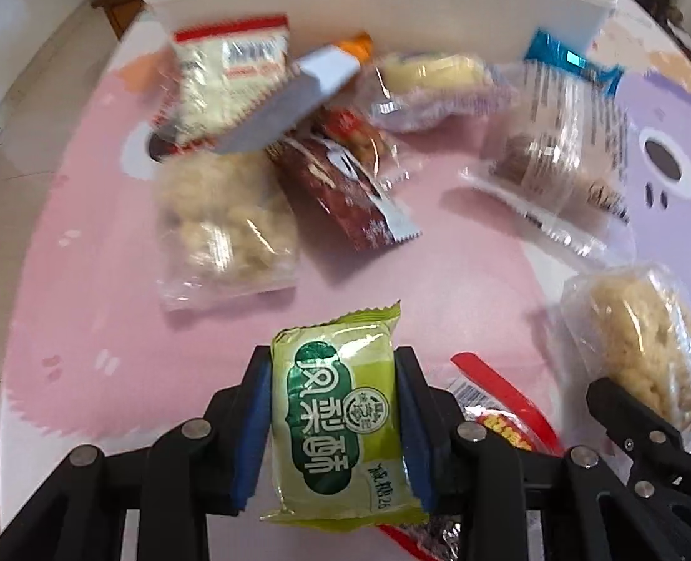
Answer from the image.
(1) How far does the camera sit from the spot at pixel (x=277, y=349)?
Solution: 10.7 centimeters
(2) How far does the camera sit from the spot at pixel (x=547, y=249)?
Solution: 18.7 centimeters
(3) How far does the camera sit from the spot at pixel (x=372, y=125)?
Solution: 20.5 centimeters
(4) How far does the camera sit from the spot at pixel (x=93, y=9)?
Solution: 167.5 centimeters
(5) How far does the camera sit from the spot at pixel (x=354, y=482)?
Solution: 9.0 centimeters
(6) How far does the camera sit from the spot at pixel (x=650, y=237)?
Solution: 18.9 centimeters
